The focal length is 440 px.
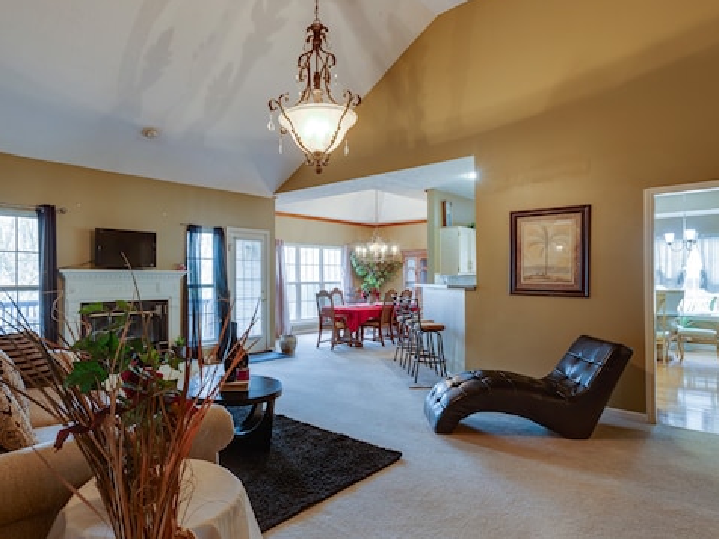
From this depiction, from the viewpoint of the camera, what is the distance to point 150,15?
3834 millimetres

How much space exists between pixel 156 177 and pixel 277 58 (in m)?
2.39

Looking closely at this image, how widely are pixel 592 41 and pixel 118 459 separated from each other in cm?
511

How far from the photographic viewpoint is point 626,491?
286 centimetres

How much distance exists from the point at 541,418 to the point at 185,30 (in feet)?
15.3

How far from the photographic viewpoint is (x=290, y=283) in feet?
32.9

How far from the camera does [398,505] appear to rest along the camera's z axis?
102 inches

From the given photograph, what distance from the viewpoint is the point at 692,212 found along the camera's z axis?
24.5 ft

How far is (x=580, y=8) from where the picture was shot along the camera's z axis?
4505mm

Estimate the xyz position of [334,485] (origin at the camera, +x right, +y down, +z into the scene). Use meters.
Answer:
(-0.17, 1.36, 2.75)

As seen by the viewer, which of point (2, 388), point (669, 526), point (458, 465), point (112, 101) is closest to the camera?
point (2, 388)

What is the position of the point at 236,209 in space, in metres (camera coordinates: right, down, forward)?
(-2.00, -0.96, 6.97)

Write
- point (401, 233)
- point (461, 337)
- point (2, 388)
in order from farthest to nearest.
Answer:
1. point (401, 233)
2. point (461, 337)
3. point (2, 388)

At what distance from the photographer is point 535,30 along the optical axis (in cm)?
472

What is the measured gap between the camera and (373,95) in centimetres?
595

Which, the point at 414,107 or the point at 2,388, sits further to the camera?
the point at 414,107

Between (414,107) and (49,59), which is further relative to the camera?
(414,107)

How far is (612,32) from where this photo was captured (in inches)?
172

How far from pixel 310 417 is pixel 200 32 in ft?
12.5

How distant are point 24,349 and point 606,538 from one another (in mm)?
3838

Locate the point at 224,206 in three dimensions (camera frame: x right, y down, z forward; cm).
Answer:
(-214, -99, 680)

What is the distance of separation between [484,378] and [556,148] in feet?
7.91

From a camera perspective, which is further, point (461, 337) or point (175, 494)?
point (461, 337)
